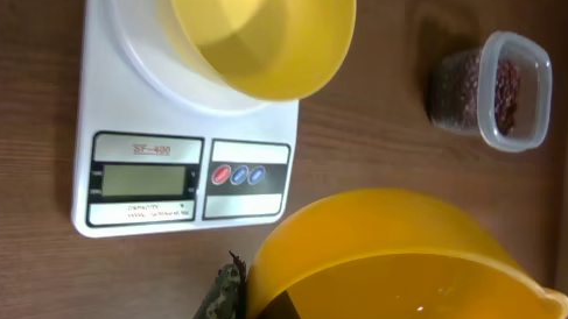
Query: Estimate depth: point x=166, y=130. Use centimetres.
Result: Maybe 22.3 centimetres.
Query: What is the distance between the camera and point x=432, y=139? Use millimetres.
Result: Roughly 456 millimetres.
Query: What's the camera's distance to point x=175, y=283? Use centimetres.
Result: 25.9 centimetres from the camera.
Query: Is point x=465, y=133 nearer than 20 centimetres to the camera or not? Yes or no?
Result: no
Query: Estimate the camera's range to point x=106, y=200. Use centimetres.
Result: Looks like 20.9 centimetres.
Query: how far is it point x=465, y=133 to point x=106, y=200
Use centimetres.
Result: Somewhere around 38.0 centimetres.
